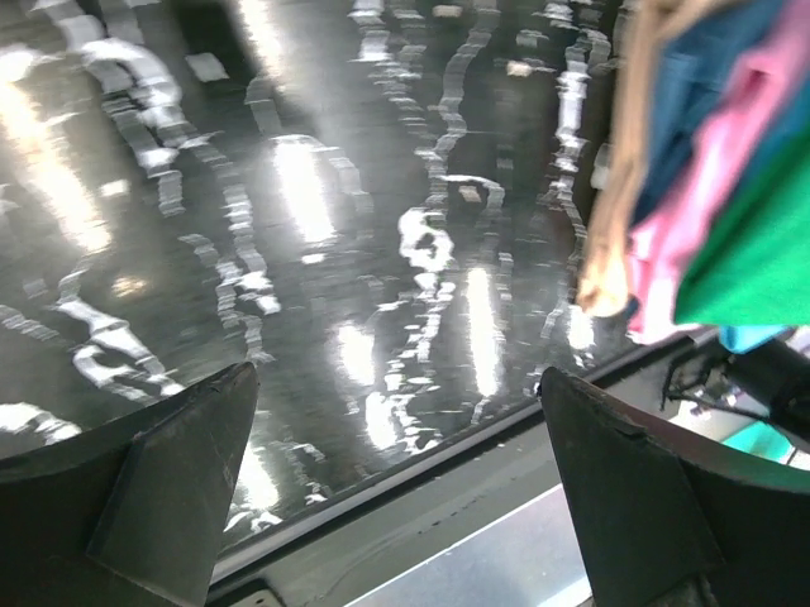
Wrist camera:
[request] How far ahead along the tool axis is the green cloth at pixel (747, 277) from the TCP? Use a full sentence.
[reply] The axial distance from the jaws to the green cloth at pixel (747, 277) is 0.090 meters.
[request] how much left or right till im lined up with the green cloth at pixel (747, 277)
Use a full sentence.
[reply] The sideways correction needed to align the end effector with the green cloth at pixel (747, 277) is 0.172 meters to the right.
